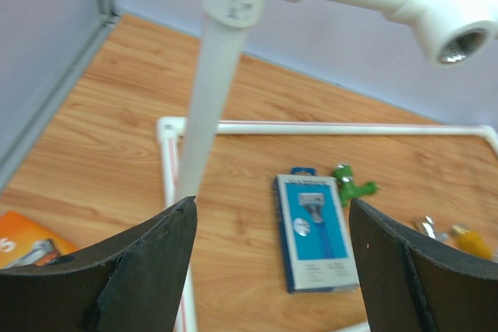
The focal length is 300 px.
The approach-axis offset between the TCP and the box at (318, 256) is 104mm.
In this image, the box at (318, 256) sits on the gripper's right.
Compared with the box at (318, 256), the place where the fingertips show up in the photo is higher.
